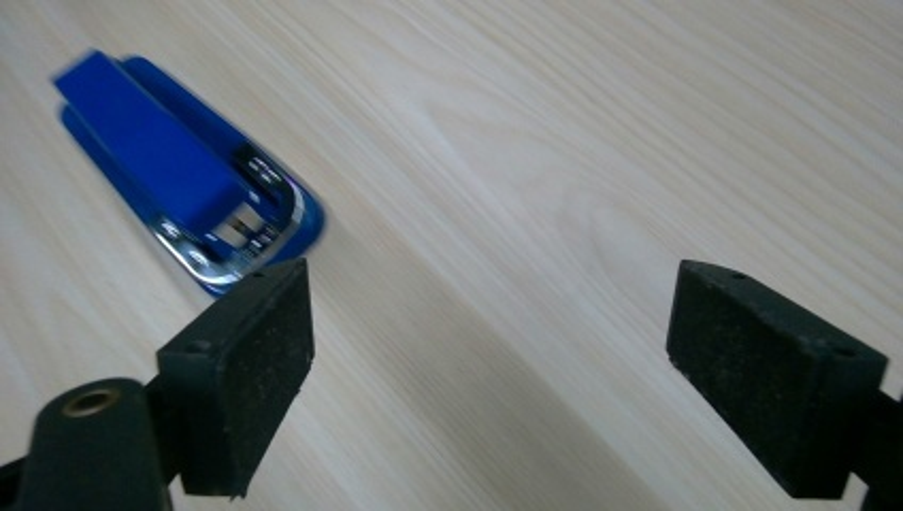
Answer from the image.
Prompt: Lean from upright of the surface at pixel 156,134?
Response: roughly 86°

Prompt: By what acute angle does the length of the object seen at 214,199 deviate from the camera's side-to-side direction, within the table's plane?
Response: roughly 41°

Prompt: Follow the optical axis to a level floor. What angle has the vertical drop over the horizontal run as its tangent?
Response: roughly 71°

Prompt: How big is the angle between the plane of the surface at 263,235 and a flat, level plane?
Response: roughly 26°

